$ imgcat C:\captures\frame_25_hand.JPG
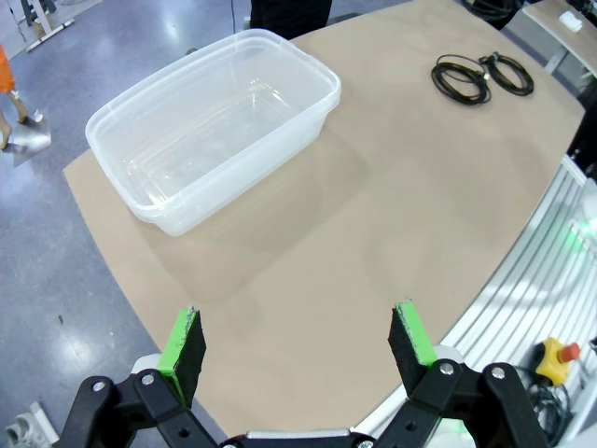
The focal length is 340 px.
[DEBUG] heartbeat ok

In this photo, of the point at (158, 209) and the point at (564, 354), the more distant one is the point at (564, 354).
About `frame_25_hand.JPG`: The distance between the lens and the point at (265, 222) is 19 in.
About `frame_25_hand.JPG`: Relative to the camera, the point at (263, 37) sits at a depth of 19 in.
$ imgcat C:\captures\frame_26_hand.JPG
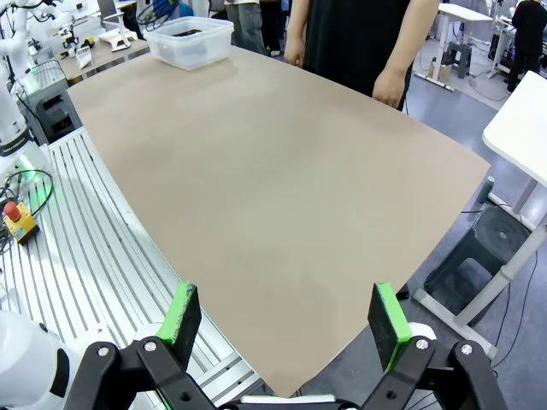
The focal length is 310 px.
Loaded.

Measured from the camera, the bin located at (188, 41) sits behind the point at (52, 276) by 9 in.
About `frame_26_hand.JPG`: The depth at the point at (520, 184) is 69 in.
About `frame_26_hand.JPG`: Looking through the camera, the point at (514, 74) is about 106 in away.
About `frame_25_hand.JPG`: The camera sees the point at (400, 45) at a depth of 27 in.
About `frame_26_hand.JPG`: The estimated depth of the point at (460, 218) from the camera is 62 in.
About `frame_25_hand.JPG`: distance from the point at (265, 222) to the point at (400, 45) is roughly 22 in
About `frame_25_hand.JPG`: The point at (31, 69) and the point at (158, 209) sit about 108 in from each other.
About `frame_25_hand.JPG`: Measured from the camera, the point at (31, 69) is 72 in away.
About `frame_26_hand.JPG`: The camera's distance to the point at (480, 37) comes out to 171 in.
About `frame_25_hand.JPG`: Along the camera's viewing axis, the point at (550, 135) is 25 in out.
